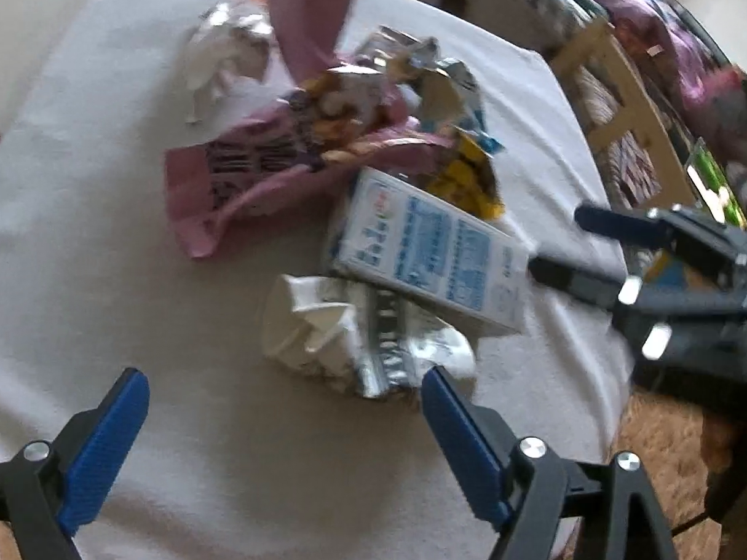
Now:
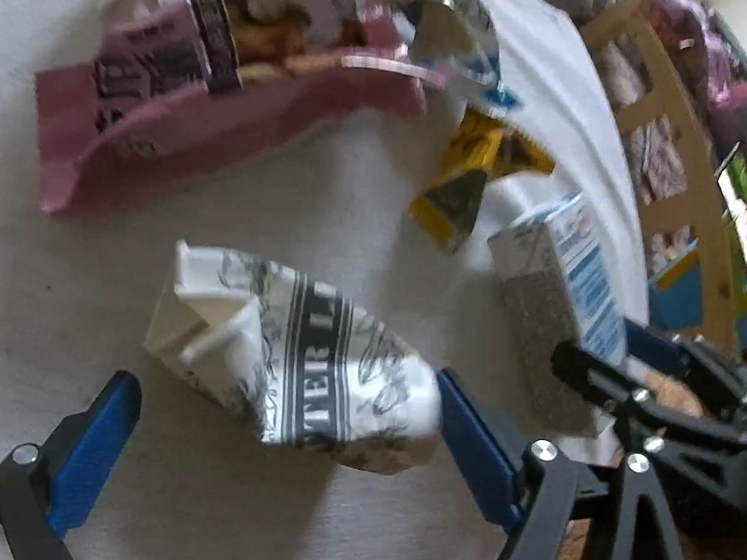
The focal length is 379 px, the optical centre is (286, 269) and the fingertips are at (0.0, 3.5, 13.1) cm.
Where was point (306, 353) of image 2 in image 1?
[379, 337]
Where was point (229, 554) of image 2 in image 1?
[327, 508]
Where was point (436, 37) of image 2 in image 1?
[434, 101]
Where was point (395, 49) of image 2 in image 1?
[409, 120]
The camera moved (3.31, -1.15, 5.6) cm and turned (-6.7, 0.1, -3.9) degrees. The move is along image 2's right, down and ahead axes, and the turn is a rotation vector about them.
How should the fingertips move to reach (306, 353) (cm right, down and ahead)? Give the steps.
Match in image 1: (379, 337)
Lens distortion: small
Corrected for the turn = (379, 337) rotated by (6.7, -0.1, 3.9) degrees = (374, 298)
Shift in x = 374 - 306 = 68 px
Pixels from centre = 374 - 286 = 88 px
Depth = (focal length * move right - pixels from centre * move ahead) / shift = (379 * 3.31 - 88 * 5.6) / 68 = (1254.49 - 492.8) / 68 = 761.69 / 68 = 11.2 cm
Right of the camera = (x - centre x) * depth / focal length = (306 - 286) * 11.2 / 379 = 0.6 cm
Down from the camera = (y - centre y) * depth / focal length = (353 - 269) * 11.2 / 379 = 2.5 cm
From the fingertips = (right, down, depth) - fingertips = (0.6, 2.5, 11.2) - (0.0, 3.5, 13.1) = (0.6, -1.0, -1.9) cm
Between the fingers? maybe
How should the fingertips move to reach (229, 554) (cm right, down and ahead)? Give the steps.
Match in image 1: (327, 508)
Lens distortion: too large to triangulate
Estimated depth ≈ 11.2 cm
Right of the camera ≈ -2.2 cm
Down from the camera ≈ 10.8 cm
From the fingertips = (right, down, depth) - fingertips = (-2.2, 10.8, 11.2) - (0.0, 3.5, 13.1) = (-2.2, 7.3, -1.9) cm
Between the fingers? no
